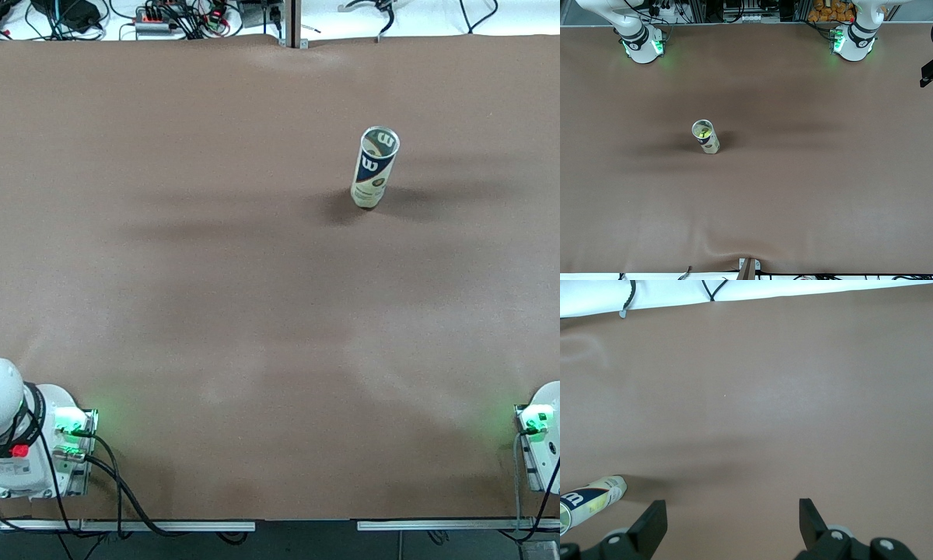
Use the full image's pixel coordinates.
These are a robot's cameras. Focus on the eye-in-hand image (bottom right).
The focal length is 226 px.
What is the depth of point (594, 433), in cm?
64.6
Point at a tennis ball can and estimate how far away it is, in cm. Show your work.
Location: (589, 500)
Endpoints: (579, 487), (595, 513)
Size in the image = sqrt((595 - 579)^2 + (513 - 487)^2) = 31 px
True size ≈ 6.9 cm
Distance from the camera = focal length * true size / size in the image = 226 * 6.9 / 31 = 50.3 cm
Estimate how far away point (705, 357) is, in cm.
63.1
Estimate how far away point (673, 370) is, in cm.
63.5
